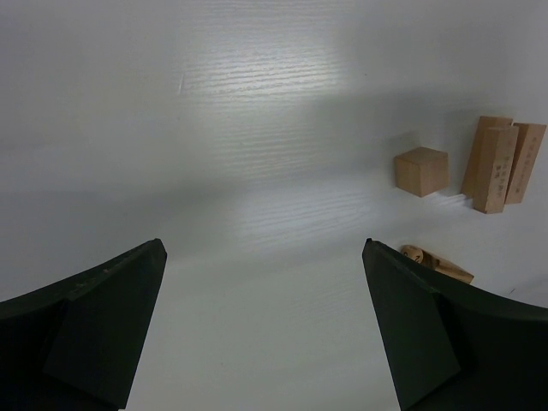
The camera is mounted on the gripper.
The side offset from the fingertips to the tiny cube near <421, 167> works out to 12.0cm right.
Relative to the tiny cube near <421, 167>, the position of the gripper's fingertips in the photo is lower.
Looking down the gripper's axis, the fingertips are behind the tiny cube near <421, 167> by 10.8cm.
